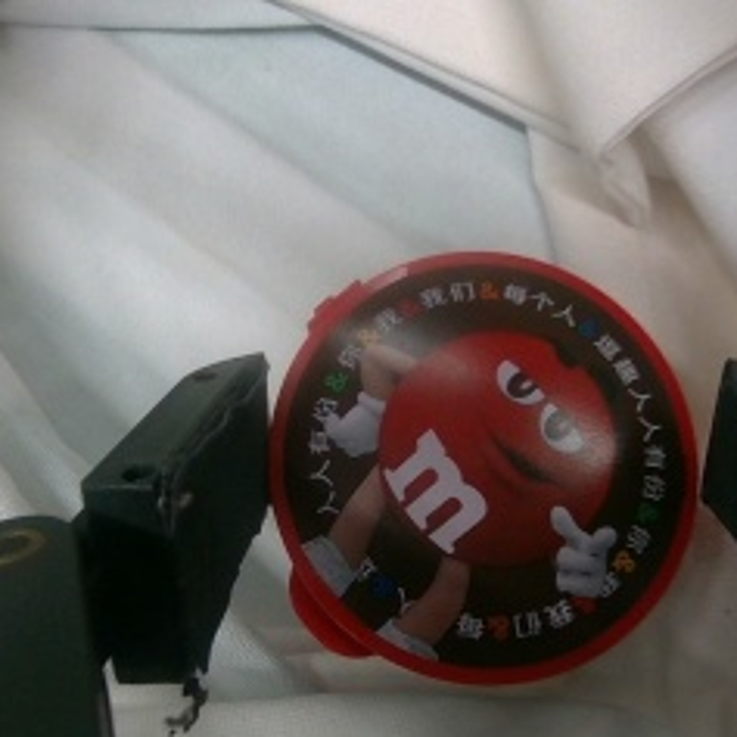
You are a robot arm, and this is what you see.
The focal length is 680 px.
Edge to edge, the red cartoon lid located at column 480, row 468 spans 5.2 cm.
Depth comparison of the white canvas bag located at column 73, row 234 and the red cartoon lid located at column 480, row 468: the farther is the white canvas bag.
